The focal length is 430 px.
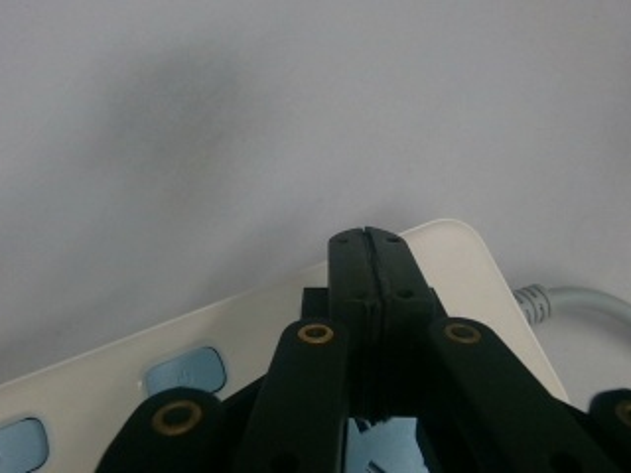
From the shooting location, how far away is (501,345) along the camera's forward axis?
6.8 cm

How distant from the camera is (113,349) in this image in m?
0.107

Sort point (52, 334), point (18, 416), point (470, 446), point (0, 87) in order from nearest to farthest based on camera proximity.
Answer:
point (470, 446) < point (18, 416) < point (52, 334) < point (0, 87)

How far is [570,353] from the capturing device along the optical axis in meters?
0.154

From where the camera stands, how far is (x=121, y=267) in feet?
0.468

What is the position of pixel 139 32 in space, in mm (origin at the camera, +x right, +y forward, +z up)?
(-69, 169, 80)

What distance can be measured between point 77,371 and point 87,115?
96 millimetres

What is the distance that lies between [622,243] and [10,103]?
239mm

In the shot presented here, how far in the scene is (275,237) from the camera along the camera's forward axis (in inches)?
6.00

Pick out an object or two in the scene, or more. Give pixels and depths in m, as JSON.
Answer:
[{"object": "blue switch buttons", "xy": [186, 371], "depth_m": 0.107}]

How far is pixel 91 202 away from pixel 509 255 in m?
0.153

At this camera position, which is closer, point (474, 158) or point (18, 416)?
point (18, 416)

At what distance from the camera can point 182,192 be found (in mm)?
153

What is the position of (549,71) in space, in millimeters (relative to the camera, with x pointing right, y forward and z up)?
(106, 192, 75)

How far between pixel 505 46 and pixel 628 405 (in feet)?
0.593

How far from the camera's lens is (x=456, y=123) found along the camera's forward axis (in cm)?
17.7

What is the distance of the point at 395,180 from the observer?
6.51 inches
